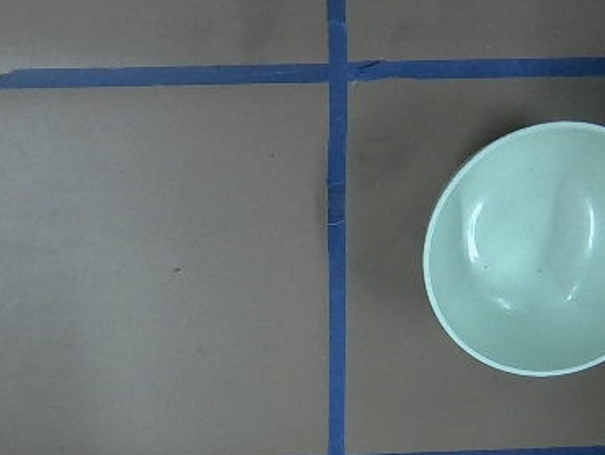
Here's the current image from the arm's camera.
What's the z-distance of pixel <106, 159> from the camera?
42.5 centimetres
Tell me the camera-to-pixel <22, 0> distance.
40.4 centimetres
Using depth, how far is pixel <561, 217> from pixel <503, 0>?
12.5 centimetres
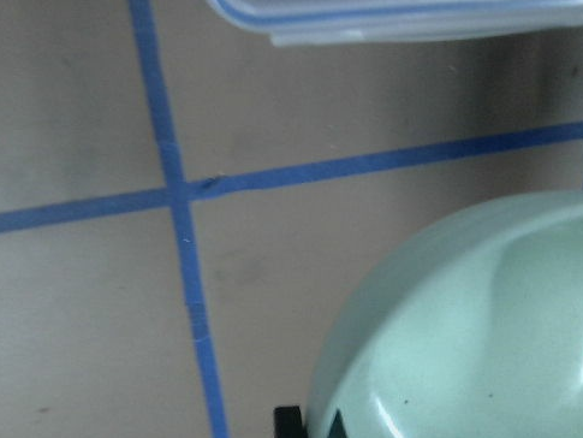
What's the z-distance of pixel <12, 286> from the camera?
27.3 centimetres
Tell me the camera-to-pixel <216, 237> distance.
29.1 centimetres
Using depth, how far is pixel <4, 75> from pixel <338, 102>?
15.5 centimetres
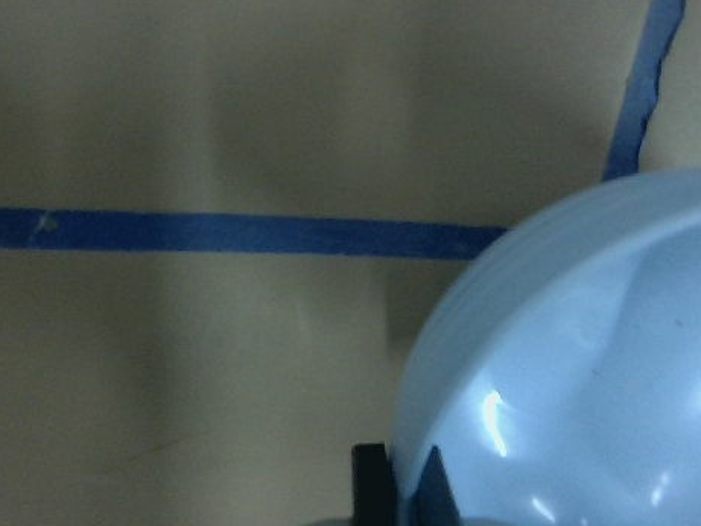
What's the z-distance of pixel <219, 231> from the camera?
16.8 centimetres
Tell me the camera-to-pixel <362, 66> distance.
15.7 centimetres
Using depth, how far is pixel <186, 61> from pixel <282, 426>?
10.1 centimetres
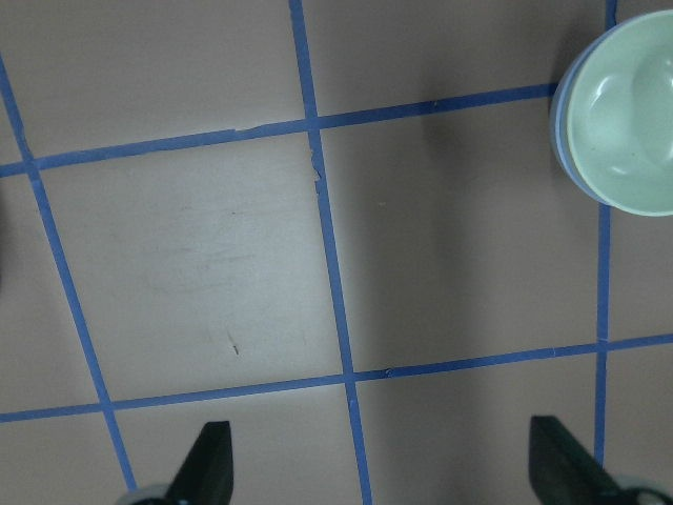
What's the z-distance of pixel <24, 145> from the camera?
40.7 centimetres
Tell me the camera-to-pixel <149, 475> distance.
50.6 centimetres
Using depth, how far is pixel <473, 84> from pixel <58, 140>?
34.5 centimetres
